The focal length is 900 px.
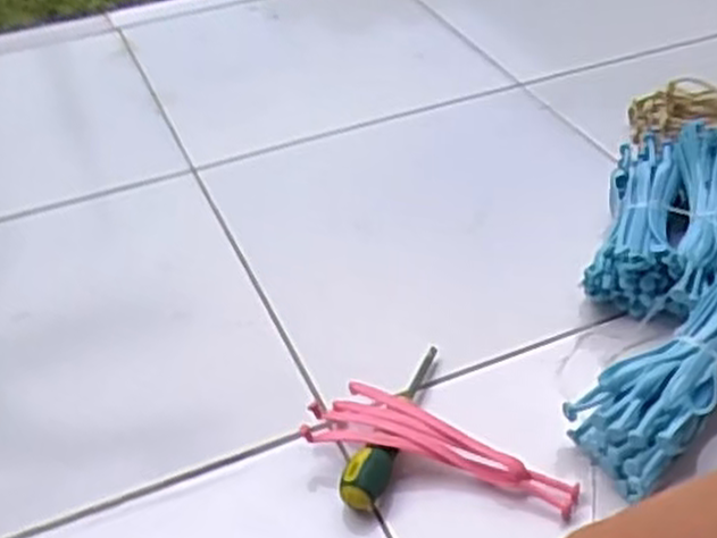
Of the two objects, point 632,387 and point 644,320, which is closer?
point 632,387

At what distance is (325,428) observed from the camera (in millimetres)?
636

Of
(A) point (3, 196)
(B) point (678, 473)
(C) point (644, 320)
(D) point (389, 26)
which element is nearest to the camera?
(B) point (678, 473)

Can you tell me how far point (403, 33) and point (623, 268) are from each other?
0.58 metres

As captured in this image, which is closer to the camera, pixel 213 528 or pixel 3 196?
pixel 213 528

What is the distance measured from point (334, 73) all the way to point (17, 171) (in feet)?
2.11

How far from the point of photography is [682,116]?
88.8cm

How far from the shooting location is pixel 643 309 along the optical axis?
0.70 metres

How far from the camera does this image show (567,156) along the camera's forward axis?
0.94 metres

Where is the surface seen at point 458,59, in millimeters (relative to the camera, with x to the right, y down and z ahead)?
(124, -258, 1117)

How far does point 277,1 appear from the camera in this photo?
1.22 meters

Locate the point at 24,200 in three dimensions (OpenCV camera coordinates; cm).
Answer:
(-56.3, -11.5, 157.2)

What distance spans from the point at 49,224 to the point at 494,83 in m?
0.92

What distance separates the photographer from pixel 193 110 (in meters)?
1.18

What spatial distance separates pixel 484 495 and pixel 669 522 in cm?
36.6

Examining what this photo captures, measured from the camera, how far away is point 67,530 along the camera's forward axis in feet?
2.02

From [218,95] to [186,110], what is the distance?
5.4 cm

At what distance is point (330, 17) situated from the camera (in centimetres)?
120.0

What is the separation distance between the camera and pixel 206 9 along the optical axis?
3.902 feet

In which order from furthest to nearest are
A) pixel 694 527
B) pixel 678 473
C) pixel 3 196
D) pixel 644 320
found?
1. pixel 3 196
2. pixel 644 320
3. pixel 678 473
4. pixel 694 527

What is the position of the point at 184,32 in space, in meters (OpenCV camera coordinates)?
(-0.220, -0.301, 1.177)

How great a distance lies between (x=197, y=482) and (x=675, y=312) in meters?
0.39

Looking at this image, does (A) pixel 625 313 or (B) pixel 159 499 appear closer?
(B) pixel 159 499
